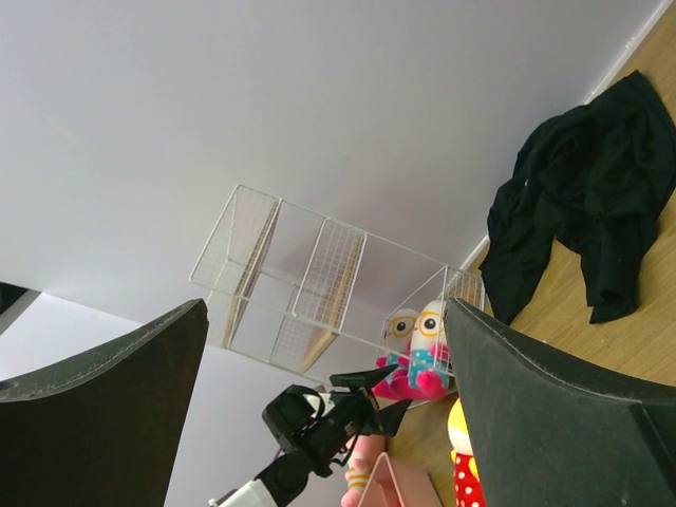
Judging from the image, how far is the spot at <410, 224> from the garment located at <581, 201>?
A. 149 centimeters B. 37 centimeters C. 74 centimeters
B
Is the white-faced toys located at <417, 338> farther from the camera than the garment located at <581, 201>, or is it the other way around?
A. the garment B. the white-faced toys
B
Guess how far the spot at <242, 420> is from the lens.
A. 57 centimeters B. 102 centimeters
B
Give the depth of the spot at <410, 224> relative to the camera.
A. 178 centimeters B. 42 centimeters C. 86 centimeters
C
